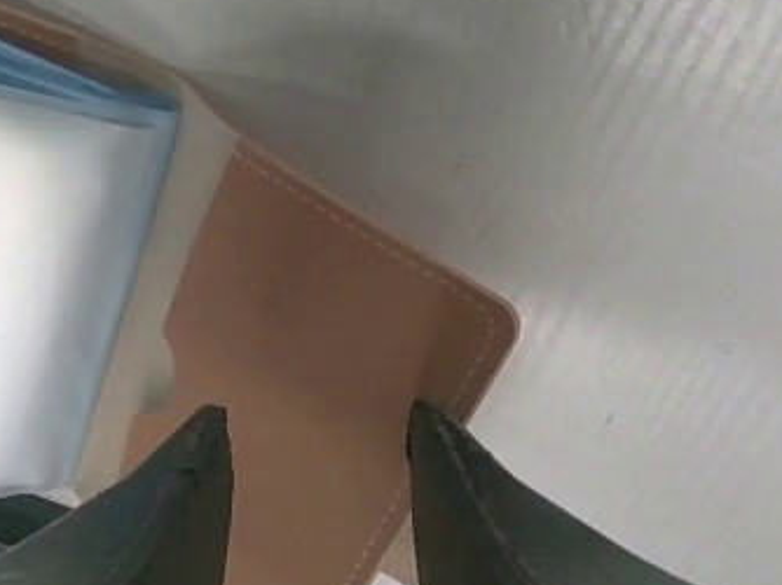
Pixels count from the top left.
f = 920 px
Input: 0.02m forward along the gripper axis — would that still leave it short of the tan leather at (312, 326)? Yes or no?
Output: Yes
